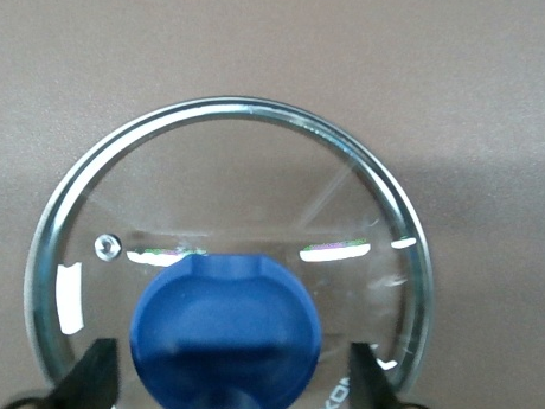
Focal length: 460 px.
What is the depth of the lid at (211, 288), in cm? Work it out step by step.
True size ≈ 17.9 cm
Opposite edges: (25, 288), (430, 288)
Apparent size = 430 - 25 = 405 px
Depth = focal length · true size / apparent size = 460 · 17.9 / 405 = 20.3 cm
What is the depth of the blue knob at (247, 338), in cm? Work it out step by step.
True size ≈ 6.1 cm
Opposite edges: (130, 336), (320, 340)
Apparent size = √((320 - 130)² + (340 - 336)²) = 190 px
Depth = focal length · true size / apparent size = 460 · 6.1 / 190 = 14.8 cm
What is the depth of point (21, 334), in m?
0.21
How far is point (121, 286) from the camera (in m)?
0.20
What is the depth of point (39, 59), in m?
0.20
